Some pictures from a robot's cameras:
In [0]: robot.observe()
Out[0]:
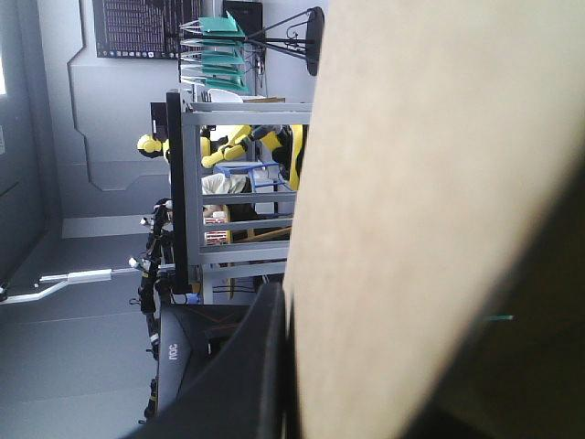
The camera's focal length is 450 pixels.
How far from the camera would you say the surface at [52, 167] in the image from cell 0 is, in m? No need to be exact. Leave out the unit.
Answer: 4.9
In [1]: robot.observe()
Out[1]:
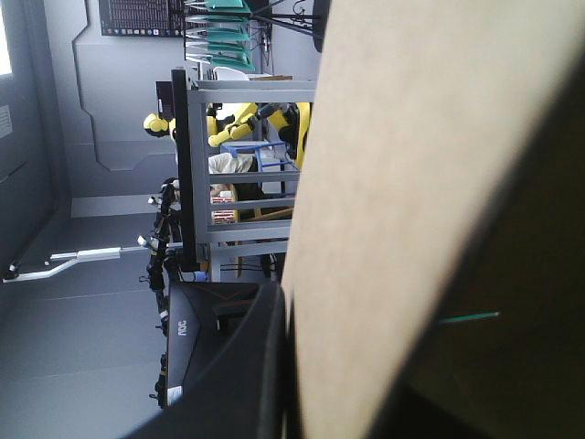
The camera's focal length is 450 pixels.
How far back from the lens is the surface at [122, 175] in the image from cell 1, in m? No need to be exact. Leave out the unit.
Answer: 5.1
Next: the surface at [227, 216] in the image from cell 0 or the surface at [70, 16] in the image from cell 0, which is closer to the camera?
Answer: surface at [227, 216] in the image from cell 0
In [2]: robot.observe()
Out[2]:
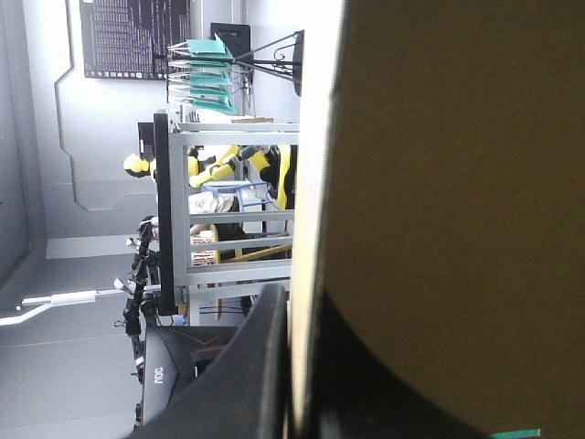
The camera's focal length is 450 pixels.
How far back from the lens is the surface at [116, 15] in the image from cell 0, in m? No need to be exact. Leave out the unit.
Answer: 4.5
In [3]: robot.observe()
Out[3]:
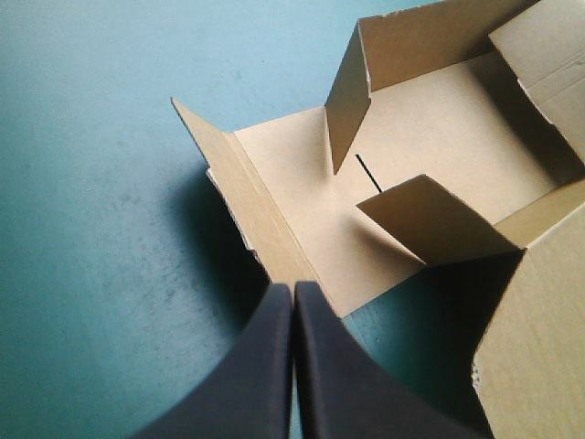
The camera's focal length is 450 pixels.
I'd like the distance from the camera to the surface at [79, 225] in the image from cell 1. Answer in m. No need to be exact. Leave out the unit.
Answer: 5.1
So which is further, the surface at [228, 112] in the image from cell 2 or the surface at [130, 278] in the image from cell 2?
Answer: surface at [228, 112] in the image from cell 2
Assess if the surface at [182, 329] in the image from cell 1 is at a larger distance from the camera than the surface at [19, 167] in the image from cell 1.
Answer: no
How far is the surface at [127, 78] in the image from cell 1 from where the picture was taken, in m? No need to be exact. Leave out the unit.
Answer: 4.7
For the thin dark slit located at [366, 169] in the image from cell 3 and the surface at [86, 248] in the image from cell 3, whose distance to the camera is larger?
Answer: thin dark slit located at [366, 169] in the image from cell 3
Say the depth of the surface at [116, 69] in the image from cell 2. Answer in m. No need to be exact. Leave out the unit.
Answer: 4.7
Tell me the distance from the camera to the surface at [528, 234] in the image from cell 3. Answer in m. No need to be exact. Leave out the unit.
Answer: 0.3
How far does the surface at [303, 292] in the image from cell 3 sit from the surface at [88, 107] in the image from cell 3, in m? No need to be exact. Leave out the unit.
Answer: 0.3
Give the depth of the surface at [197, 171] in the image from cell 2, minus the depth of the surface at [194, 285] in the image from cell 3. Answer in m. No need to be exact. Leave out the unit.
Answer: 3.1
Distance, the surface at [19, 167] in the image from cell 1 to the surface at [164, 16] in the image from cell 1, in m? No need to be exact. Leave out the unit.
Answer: 2.0
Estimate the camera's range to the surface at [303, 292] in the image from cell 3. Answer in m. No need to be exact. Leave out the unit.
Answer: 0.1
